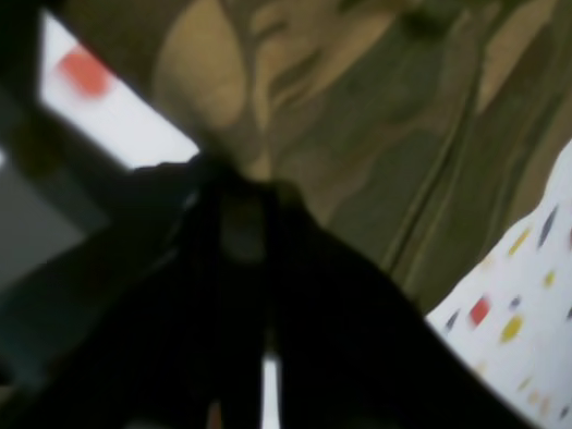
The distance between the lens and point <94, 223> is 10.1 cm.
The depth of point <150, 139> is 10.3 cm.
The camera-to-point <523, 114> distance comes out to 16.5 cm.
